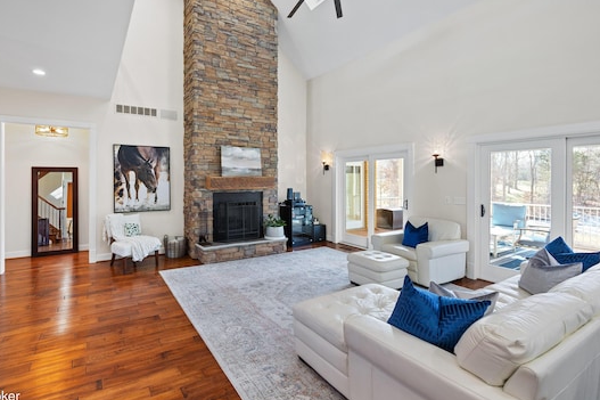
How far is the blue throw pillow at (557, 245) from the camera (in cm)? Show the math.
Edge pixels: (556, 237), (570, 253)
True size ≈ 19.8 cm
Apparent size = √((570 - 556)² + (253 - 237)²) = 21 px
Focal length ≈ 300 px
Distance = focal length · true size / apparent size = 300 · 19.8 / 21 = 282.9 cm
